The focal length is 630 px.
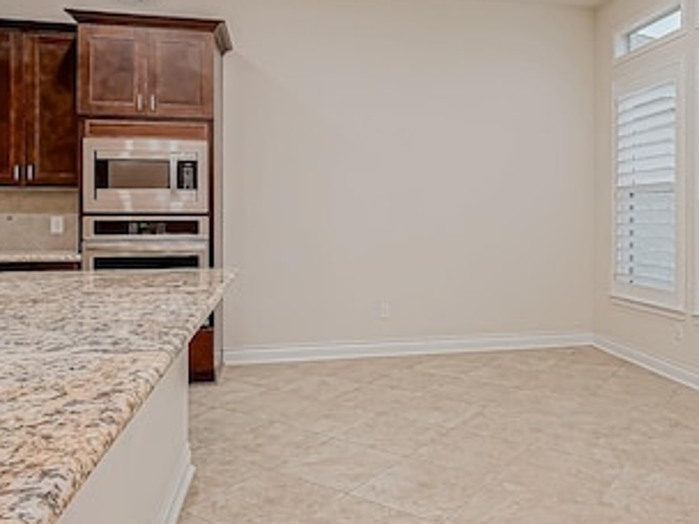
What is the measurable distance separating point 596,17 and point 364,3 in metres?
2.02

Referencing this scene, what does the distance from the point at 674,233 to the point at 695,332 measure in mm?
686

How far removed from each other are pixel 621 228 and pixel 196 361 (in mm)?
3337

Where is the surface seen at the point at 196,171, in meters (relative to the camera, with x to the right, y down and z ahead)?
(-0.97, -0.60, 4.18)

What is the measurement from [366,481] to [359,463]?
20cm

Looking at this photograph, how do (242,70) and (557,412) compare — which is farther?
(242,70)

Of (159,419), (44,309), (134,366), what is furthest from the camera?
(159,419)

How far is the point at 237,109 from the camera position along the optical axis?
4.75m

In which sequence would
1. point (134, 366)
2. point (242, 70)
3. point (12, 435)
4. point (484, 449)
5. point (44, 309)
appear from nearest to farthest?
point (12, 435) → point (134, 366) → point (44, 309) → point (484, 449) → point (242, 70)

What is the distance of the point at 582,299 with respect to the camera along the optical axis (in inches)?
208

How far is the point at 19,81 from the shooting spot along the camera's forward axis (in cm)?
423

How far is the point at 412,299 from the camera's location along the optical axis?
16.6 feet

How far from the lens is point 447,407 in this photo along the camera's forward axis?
3741 mm

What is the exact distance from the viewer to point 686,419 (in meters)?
3.40

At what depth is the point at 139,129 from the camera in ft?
13.5

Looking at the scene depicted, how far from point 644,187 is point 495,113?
133 centimetres

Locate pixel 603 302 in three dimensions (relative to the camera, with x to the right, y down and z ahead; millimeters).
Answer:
(2140, 331, 5110)

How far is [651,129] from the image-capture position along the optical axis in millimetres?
4354

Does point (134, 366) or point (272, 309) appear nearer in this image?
point (134, 366)

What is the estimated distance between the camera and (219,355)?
4571 mm

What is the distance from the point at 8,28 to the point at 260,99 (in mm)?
1656

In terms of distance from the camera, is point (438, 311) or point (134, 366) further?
point (438, 311)

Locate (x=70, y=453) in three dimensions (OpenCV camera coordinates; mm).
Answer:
(-299, 206, 735)
